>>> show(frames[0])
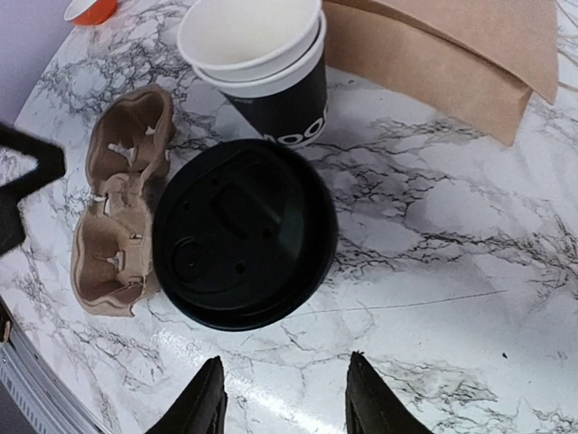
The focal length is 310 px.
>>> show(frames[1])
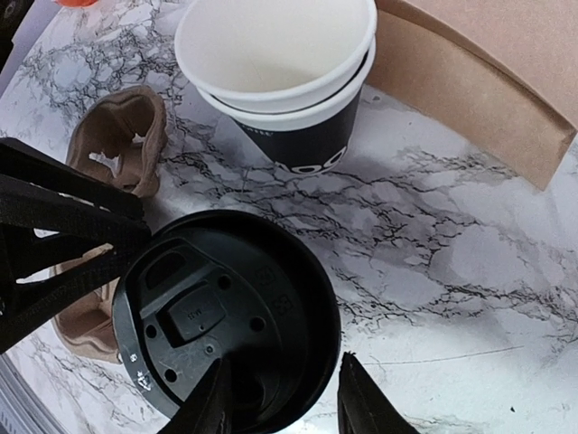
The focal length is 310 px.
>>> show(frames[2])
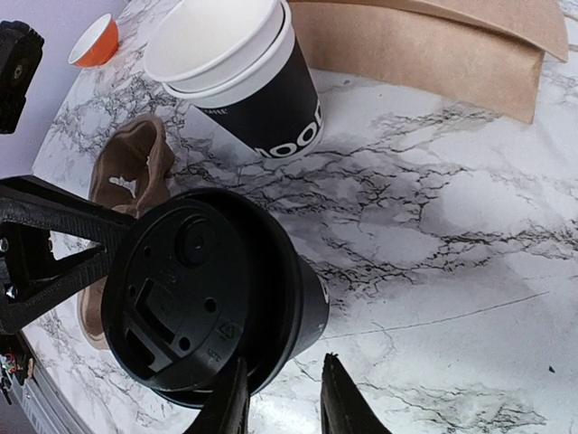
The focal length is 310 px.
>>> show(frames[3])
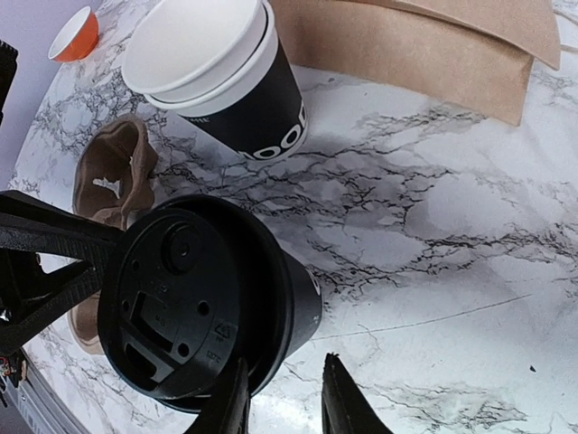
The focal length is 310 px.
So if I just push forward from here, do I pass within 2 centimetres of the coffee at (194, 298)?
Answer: No.
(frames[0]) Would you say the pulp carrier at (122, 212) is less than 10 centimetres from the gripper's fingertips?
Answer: No.
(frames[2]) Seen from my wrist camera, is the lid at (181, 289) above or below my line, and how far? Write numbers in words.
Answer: Two centimetres up.
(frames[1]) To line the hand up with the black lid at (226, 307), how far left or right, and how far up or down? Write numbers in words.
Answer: Two centimetres left, two centimetres up.
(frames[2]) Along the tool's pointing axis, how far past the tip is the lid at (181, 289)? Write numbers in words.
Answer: Two centimetres.
